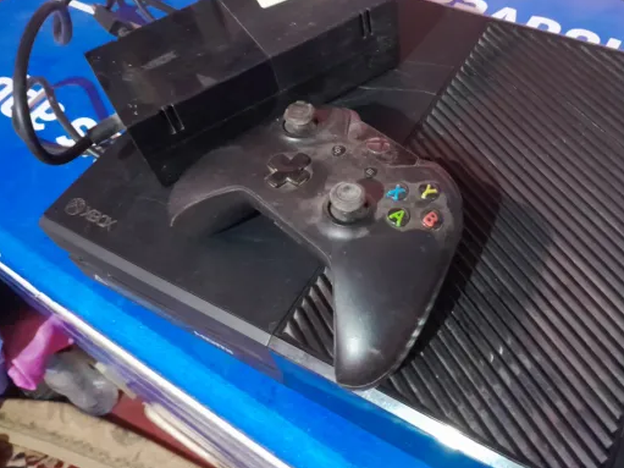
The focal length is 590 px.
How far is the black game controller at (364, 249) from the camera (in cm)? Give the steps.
Edge pixels: (194, 163), (404, 360)
Actual span ≈ 14.3 cm
Apparent span = √((404 − 194)² + (360 − 163)²) = 288 px
Distance from the camera = focal length × actual span ÷ apparent span = 590 × 14.3 ÷ 288 = 29.3 cm
